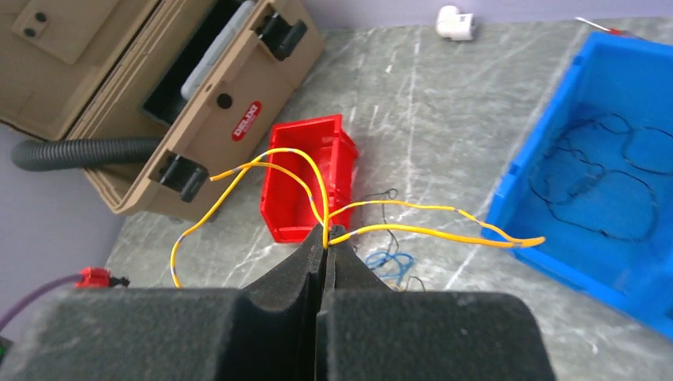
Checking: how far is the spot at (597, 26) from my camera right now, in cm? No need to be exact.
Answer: 47 cm.
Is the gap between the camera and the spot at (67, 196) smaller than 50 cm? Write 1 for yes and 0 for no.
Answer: 0
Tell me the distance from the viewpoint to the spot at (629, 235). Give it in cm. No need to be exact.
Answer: 38 cm.
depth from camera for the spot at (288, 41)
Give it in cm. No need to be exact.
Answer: 49 cm.
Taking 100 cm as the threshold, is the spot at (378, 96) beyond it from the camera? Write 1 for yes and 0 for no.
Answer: 0
